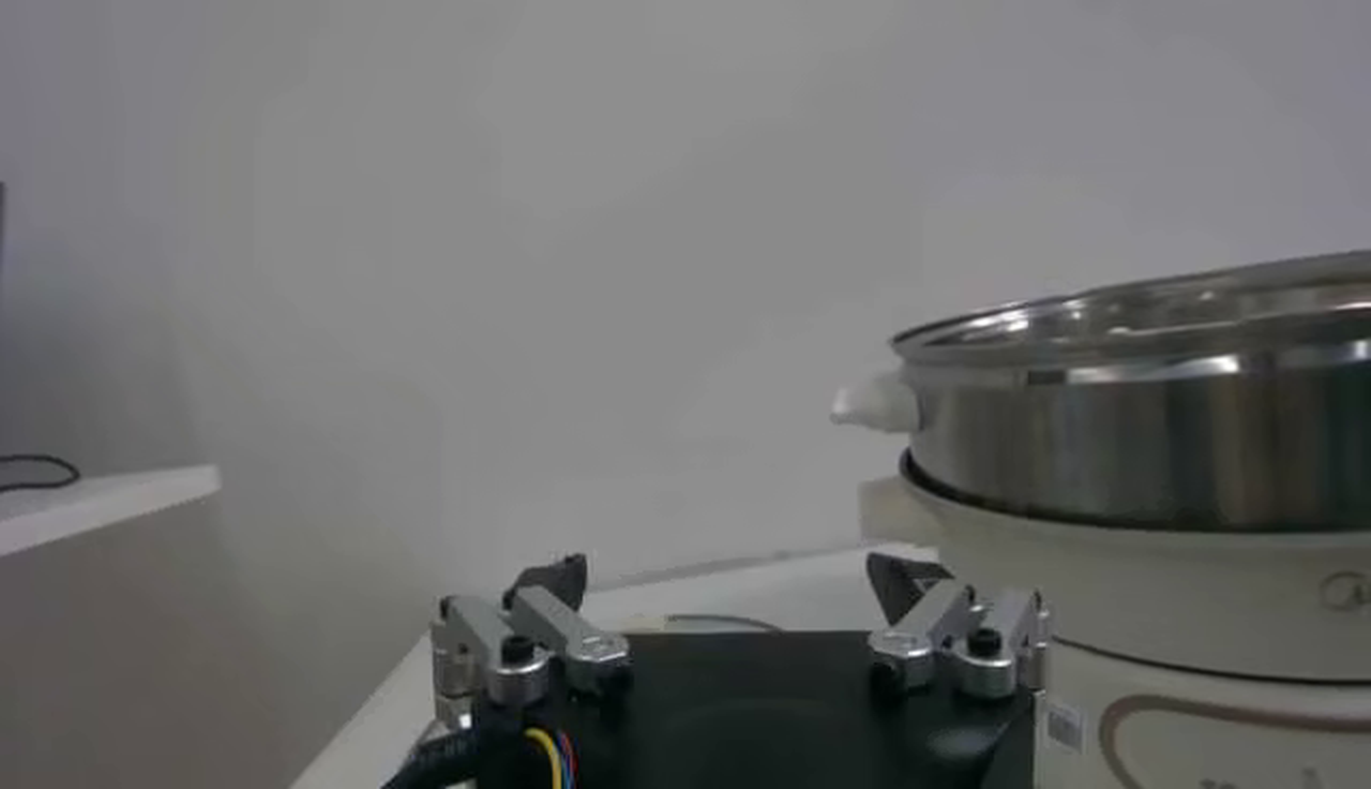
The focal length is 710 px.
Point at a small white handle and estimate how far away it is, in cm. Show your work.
Pixel: (875, 402)
Opposite edges: (834, 400), (915, 400)
Span in pixels = 915 - 834 = 81 px
True span ≈ 4.2 cm
Distance = focal length × true span / span in pixels = 710 × 4.2 / 81 = 36.8 cm
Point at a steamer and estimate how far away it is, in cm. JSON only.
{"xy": [1147, 408], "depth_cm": 24.9}
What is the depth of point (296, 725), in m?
0.732
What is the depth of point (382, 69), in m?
0.636
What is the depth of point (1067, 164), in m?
0.649
